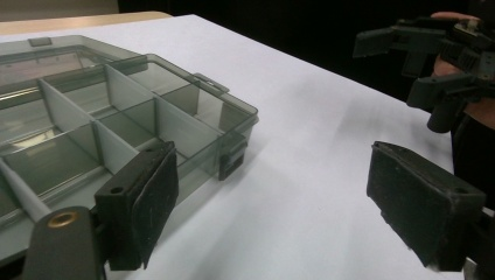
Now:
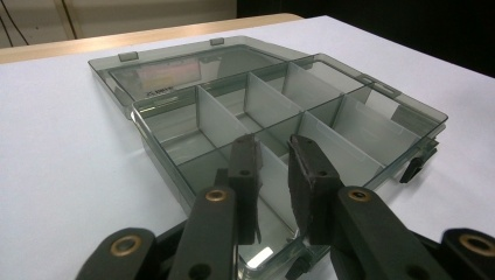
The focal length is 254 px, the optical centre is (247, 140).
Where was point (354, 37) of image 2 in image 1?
[216, 36]
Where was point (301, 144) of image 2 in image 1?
on the gripper
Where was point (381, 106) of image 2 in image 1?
[210, 105]
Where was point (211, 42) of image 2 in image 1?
[31, 43]
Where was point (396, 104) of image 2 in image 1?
[220, 102]
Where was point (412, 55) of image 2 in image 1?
[268, 52]
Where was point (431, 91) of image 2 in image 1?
[276, 85]
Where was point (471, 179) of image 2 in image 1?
[289, 164]
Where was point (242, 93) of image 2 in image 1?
[41, 105]
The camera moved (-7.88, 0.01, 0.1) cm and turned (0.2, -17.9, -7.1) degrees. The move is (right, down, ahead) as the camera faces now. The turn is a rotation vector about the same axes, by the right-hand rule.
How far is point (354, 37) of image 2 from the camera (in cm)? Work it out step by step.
In image 1: (216, 36)
Lens distortion: small
Without the rotation = (216, 36) rotated by (-0.2, 17.9, 7.1) degrees = (309, 37)
Shift in x = 309 - 354 = -45 px
Pixels from centre = 309 - 247 = 62 px
Depth = (focal length * move right - pixels from centre * move ahead) / shift = (254 * (-7.88) - 62 * 0.1) / (-45) = (-2001.52 - 6.2) / (-45) = -2007.72 / (-45) = 44.6 cm
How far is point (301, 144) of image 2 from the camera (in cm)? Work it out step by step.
In image 1: it moves with the camera, so can't triangulate
Depth ~ 8.0 cm
